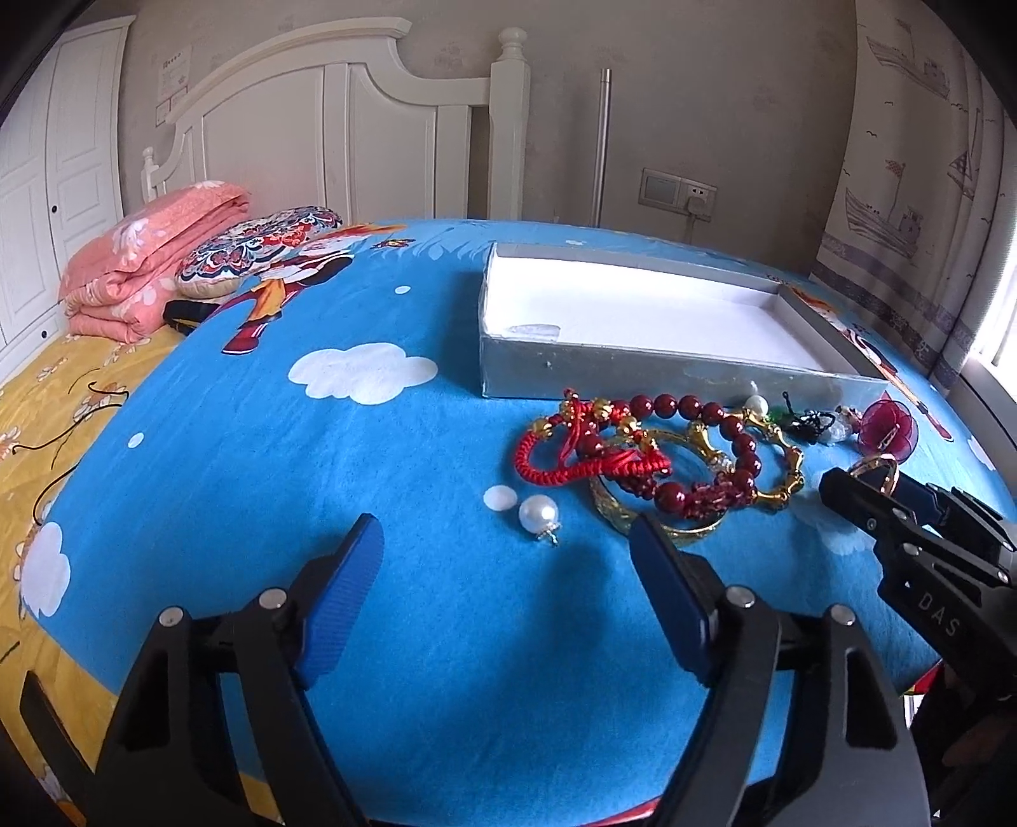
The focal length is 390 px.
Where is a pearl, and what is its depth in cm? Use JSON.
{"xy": [538, 512], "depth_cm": 12.9}
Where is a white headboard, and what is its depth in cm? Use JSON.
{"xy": [319, 113], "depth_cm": 68.7}
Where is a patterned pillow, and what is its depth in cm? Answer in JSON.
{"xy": [213, 271], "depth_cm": 50.2}
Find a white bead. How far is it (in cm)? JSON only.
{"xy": [754, 403], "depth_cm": 18.3}
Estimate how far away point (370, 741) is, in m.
0.075
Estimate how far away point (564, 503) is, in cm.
14.5
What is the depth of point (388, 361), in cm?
21.5
